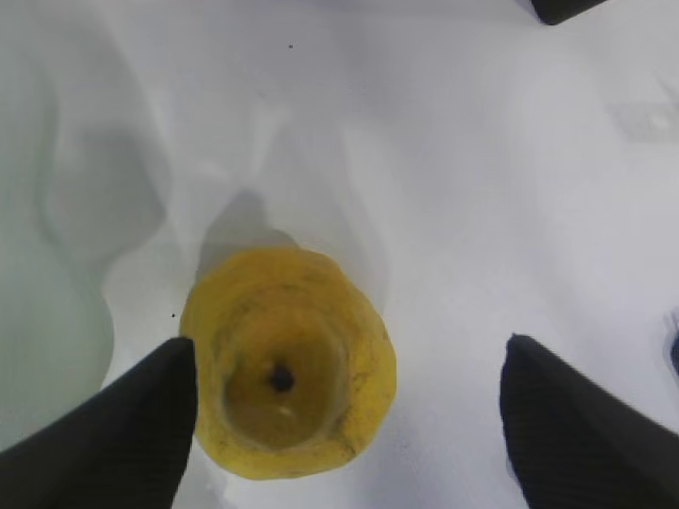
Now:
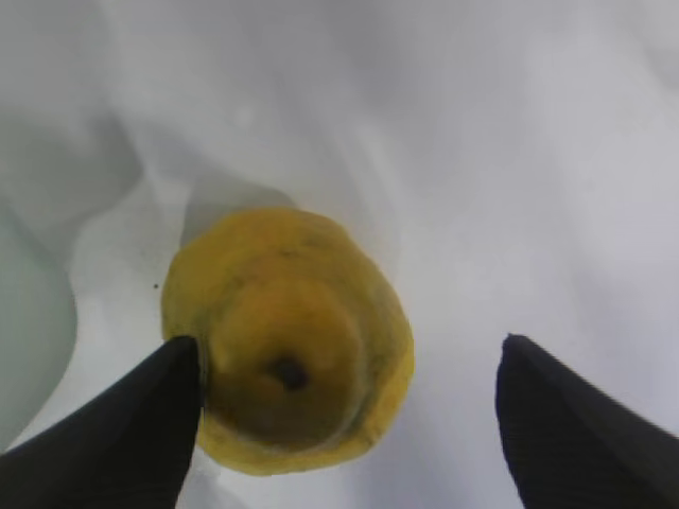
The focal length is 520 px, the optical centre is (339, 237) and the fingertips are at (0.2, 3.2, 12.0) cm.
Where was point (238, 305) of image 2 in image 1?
[243, 327]
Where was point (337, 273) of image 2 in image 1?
[329, 301]
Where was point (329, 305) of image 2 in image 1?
[319, 326]
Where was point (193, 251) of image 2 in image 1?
[207, 284]
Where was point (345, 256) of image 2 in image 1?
[337, 288]
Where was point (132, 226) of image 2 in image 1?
[154, 262]
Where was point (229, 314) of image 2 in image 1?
[235, 334]
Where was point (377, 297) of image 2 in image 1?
[363, 323]
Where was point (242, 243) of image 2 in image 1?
[250, 274]
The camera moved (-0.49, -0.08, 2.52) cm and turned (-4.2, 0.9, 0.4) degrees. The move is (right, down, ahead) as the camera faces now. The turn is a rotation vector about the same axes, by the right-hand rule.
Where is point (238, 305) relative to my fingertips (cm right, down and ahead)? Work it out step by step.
Match in image 1: (243, 327)
Lens distortion: small
With the camera's turn undone = (243, 327) rotated by (4.2, -0.9, -0.4) degrees = (236, 289)
Disparity in y = 289 - 305 = -16 px
Pixels from centre = 289 - 237 = 52 px
Depth = (focal length × move down - pixels from centre × move ahead) / disparity = (520 × (-0.08) - 52 × 2.52) / (-16) = (-41.6 - 131.04) / (-16) = -172.64 / (-16) = 10.8 cm
Right of the camera = (x - centre x) × depth / focal length = (238 - 339) × 10.8 / 520 = -2.1 cm
Down from the camera = (y - centre y) × depth / focal length = (305 - 237) × 10.8 / 520 = 1.4 cm
From the fingertips = (right, down, depth) - fingertips = (-2.1, 1.4, 10.8) - (0.2, 3.2, 12.0) = (-2.3, -1.8, -1.2) cm
Is that point where the fingertips would close? no
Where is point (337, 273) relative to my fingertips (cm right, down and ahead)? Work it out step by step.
Match in image 1: (329, 301)
Lens distortion: small
With the camera's turn undone = (329, 301) rotated by (4.2, -0.9, -0.4) degrees = (321, 263)
Disparity in x = 321 - 337 = -16 px
Pixels from centre = 321 - 339 = -18 px
Depth = (focal length × move right - pixels from centre × move ahead) / disparity = (520 × (-0.49) - (-18) × 2.52) / (-16) = (-254.8 - (-45.36)) / (-16) = -209.44 / (-16) = 13.1 cm
Right of the camera = (x - centre x) × depth / focal length = (337 - 339) × 13.1 / 520 = -0.1 cm
Down from the camera = (y - centre y) × depth / focal length = (273 - 237) × 13.1 / 520 = 0.9 cm
From the fingertips = (right, down, depth) - fingertips = (-0.1, 0.9, 13.1) - (0.2, 3.2, 12.0) = (-0.3, -2.3, 1.1) cm
Is that point where the fingertips would close? no
